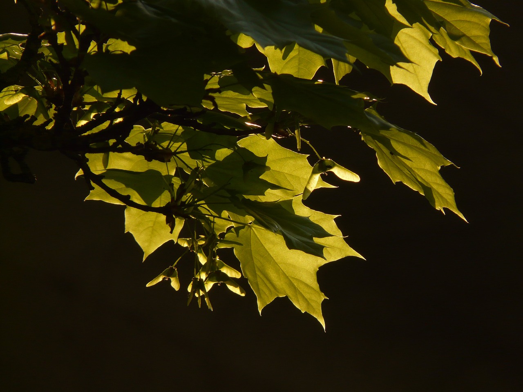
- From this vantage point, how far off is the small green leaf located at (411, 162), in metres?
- I'd estimate 0.534 metres.
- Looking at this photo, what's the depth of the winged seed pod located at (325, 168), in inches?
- The camera is 20.3 inches from the winged seed pod located at (325, 168).
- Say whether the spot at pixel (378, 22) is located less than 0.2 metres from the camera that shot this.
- nope
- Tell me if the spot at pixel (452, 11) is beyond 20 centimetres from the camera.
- yep
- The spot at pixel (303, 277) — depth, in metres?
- It's 0.621 metres away.
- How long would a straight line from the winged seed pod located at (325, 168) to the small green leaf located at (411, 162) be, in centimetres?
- My estimate is 6.4 centimetres.
